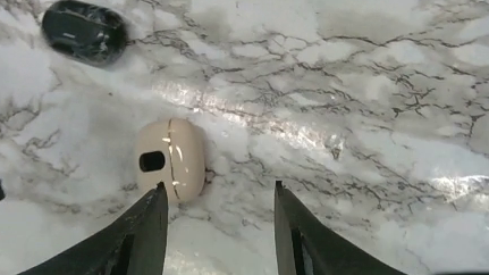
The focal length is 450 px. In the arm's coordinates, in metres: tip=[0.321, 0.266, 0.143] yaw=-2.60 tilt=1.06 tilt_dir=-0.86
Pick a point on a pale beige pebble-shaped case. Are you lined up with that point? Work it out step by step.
Pale beige pebble-shaped case: pixel (170, 146)
Going straight down, the gripper lands at: (290, 208)
Offset right in the picture: about -0.069 m
Offset up in the picture: about 0.039 m
Picture right, in the arm's axes = (cos(yaw), sin(yaw)) = (cos(-2.60), sin(-2.60)) = (-0.857, -0.516)
Picture up, in the arm's axes = (-sin(yaw), cos(yaw)) = (0.516, -0.857)
Move = offset right * picture right + offset up * picture up = -0.069 * (-0.857, -0.516) + 0.039 * (0.516, -0.857) = (0.079, 0.002) m
New position = tip + move = (0.321, 0.266) + (0.079, 0.002) = (0.400, 0.268) m
Distance to move = sqrt(0.079^2 + 0.002^2) = 0.079 m
Lined up (within 0.02 m)? 0.079 >= 0.02, so no
